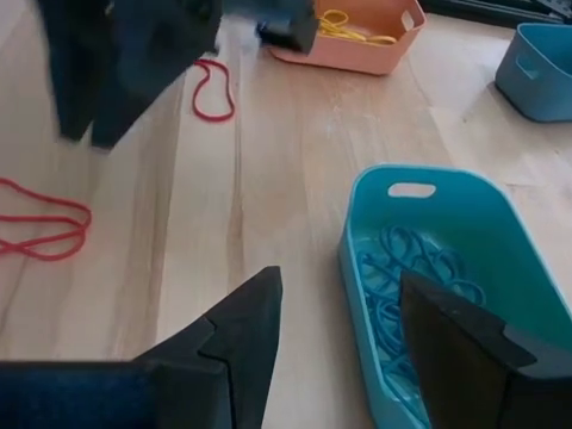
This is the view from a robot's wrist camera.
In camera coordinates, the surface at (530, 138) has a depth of 0.386 m.
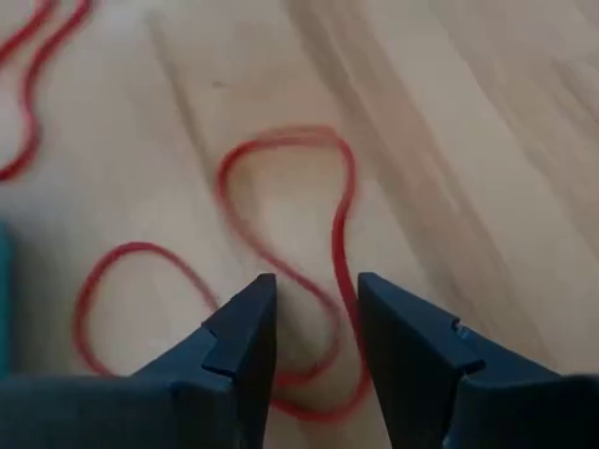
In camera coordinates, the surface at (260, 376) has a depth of 0.076 m.
